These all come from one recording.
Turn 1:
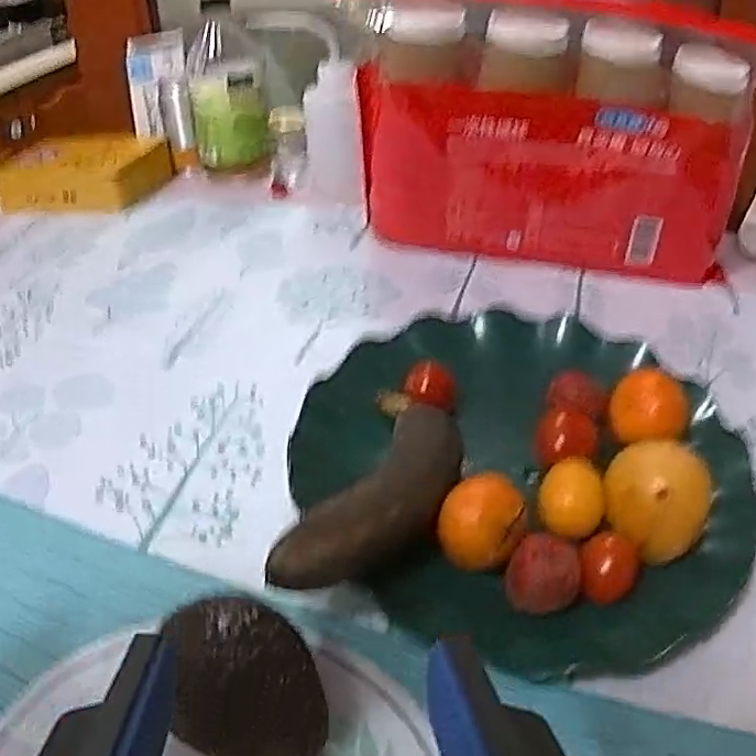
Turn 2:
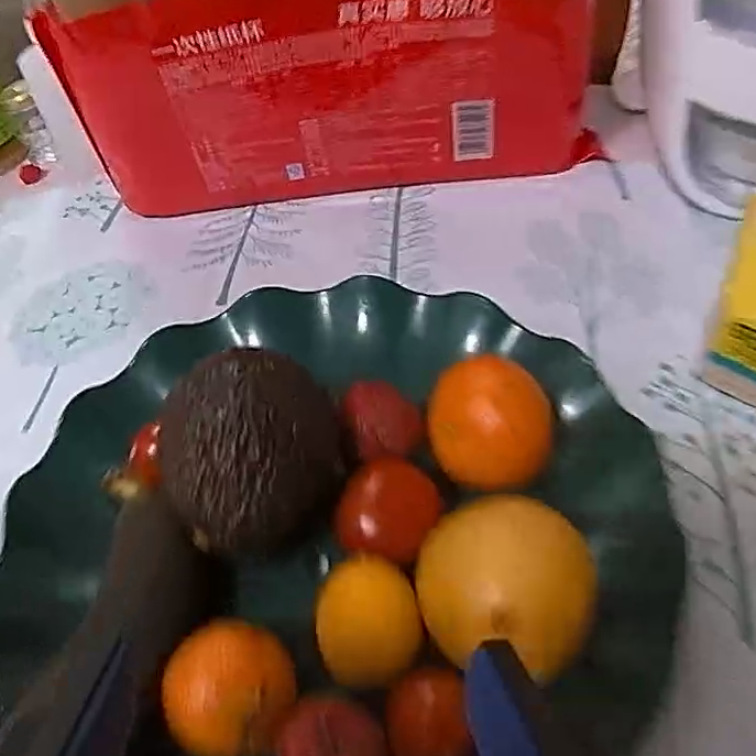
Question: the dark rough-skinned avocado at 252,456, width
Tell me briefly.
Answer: Approximately 64 mm.

